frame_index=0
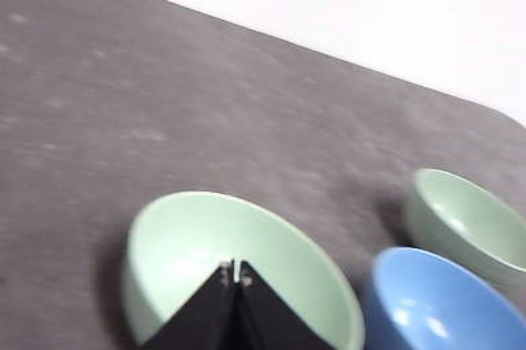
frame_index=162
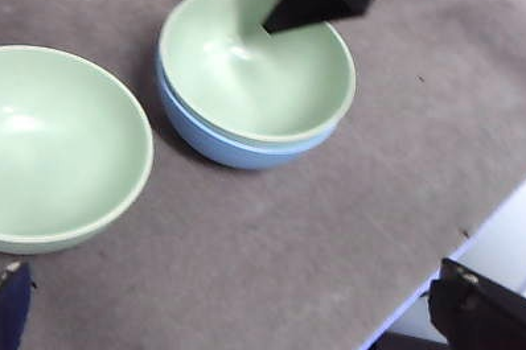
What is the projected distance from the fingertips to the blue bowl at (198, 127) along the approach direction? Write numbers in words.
Twenty-six centimetres.
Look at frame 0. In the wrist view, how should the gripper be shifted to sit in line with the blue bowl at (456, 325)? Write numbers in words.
Right by sixteen centimetres, down by twenty centimetres.
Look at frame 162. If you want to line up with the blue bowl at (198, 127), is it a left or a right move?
Left.
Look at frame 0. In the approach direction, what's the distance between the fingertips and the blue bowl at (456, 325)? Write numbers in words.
Twenty-six centimetres.
